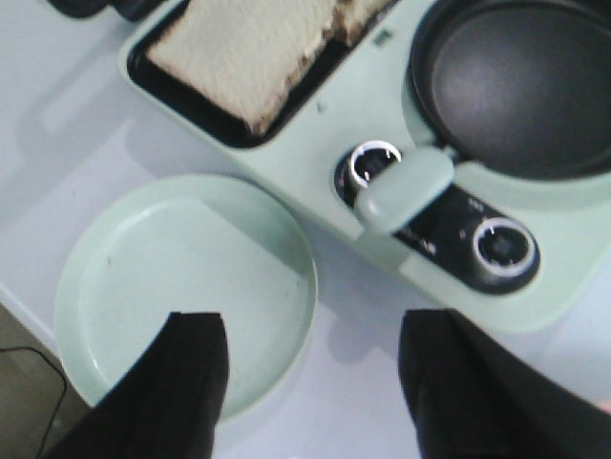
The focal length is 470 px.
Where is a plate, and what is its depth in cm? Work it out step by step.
Position in the image: (189, 243)
Edges: (60, 279), (313, 308)
Apparent size = √((313 - 60)² + (308 - 279)²) = 255 px
Actual size ≈ 18.3 cm
Depth = focal length · actual size / apparent size = 470 · 18.3 / 255 = 33.7 cm
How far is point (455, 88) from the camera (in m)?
0.32
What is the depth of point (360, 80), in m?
0.32
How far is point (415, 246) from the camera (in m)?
0.28
